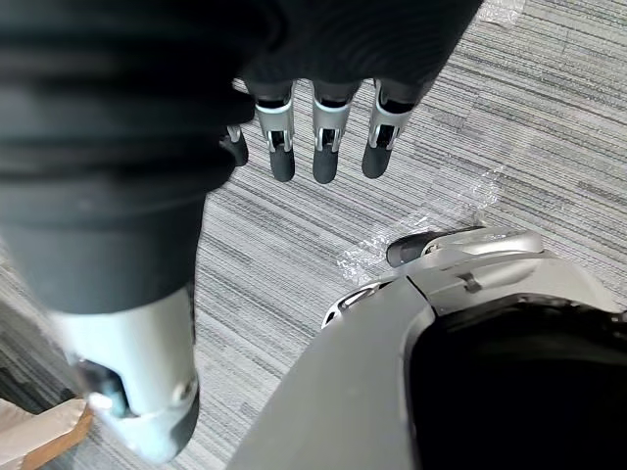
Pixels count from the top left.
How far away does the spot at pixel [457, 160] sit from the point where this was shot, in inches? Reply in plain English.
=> The distance between the lens and the spot at pixel [457, 160] is 20.4 in.
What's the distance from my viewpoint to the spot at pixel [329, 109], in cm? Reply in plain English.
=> The spot at pixel [329, 109] has a depth from the camera of 13.9 cm.
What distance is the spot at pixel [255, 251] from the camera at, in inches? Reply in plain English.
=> The depth of the spot at pixel [255, 251] is 26.0 in.
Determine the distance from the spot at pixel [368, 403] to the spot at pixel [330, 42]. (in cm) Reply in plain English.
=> The real-world distance between the spot at pixel [368, 403] and the spot at pixel [330, 42] is approximately 9.7 cm.
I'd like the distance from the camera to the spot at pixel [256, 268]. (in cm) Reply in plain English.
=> The depth of the spot at pixel [256, 268] is 66.5 cm.
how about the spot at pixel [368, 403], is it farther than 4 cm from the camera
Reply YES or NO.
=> YES
